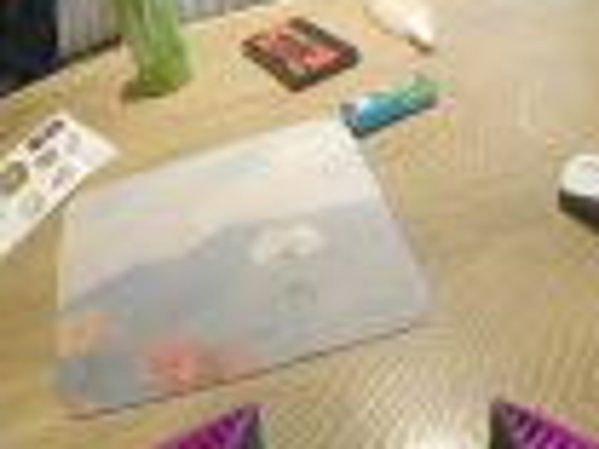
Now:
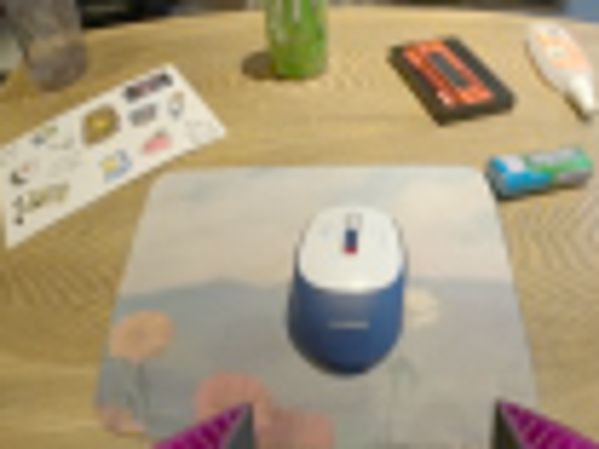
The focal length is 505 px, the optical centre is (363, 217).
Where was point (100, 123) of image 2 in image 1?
[13, 176]
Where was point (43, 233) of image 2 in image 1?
out of view
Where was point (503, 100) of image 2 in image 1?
[349, 56]
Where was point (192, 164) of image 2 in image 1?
[95, 183]
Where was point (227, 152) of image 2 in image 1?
[122, 166]
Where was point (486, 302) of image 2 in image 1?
[363, 218]
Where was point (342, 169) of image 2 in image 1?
[219, 151]
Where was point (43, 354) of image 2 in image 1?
[7, 374]
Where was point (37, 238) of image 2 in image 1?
out of view
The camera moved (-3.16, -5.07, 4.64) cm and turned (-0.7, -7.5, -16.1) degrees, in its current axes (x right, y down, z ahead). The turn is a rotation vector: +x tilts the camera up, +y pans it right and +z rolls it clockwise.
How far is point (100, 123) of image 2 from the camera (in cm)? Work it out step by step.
Match in image 1: (13, 176)
Lens distortion: too large to triangulate
Depth by eye: about 43.8 cm
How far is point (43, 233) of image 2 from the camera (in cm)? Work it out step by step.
Match in image 1: out of view, so can't triangulate
Depth by eye: about 34.9 cm
